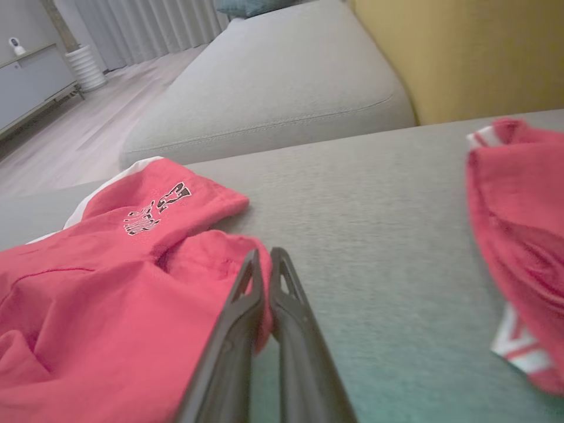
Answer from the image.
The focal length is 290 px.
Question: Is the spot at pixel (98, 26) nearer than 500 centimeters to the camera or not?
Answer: Yes

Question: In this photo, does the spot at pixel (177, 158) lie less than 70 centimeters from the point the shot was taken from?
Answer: Yes

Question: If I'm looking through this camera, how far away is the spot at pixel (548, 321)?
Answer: 11 centimeters

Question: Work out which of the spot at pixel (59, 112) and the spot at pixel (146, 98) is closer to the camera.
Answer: The spot at pixel (146, 98)

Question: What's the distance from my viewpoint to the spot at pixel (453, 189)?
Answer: 21 centimeters

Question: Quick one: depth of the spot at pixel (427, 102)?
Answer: 46 centimeters

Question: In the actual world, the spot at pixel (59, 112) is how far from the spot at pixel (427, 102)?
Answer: 314 centimeters

